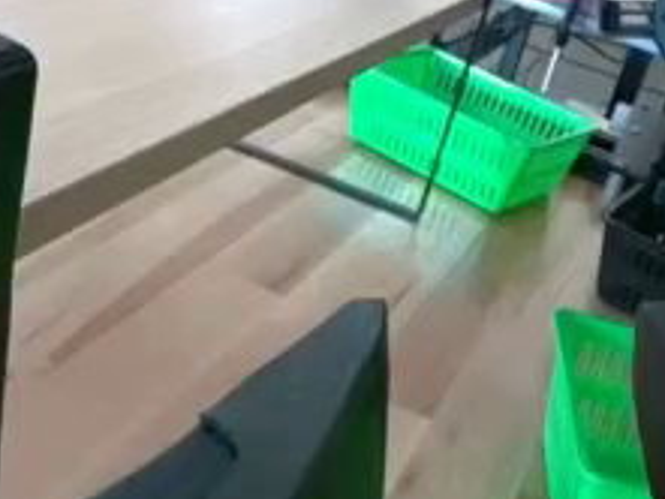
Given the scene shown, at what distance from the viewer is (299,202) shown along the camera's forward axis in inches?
22.72

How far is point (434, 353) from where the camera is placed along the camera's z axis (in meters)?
0.47

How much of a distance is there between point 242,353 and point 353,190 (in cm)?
20.6

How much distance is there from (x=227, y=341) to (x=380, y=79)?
0.945 ft

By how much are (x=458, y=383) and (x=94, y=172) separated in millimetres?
272

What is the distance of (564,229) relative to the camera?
64.0cm

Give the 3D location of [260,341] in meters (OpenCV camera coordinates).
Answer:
(-0.031, 0.040, 0.443)

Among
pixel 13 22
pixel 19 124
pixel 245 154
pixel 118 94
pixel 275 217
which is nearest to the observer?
pixel 19 124

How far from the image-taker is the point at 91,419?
0.37 meters

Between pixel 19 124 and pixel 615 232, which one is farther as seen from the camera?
pixel 615 232

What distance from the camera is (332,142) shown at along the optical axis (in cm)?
67.6

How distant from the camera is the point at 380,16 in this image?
396 mm

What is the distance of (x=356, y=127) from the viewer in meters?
0.69

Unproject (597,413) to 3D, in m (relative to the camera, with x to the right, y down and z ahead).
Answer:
(0.108, 0.067, 0.394)

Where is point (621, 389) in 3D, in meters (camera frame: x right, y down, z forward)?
(0.120, 0.058, 0.398)

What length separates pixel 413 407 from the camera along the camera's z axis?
16.72 inches

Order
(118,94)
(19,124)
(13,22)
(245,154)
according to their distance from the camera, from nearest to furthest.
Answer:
(19,124), (118,94), (13,22), (245,154)

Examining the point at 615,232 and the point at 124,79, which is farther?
the point at 615,232

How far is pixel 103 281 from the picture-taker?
1.495 ft

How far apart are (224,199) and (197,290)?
0.10 meters

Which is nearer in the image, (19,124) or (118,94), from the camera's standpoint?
(19,124)

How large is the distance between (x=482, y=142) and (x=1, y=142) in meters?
0.48

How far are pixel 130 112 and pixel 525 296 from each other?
34.4cm
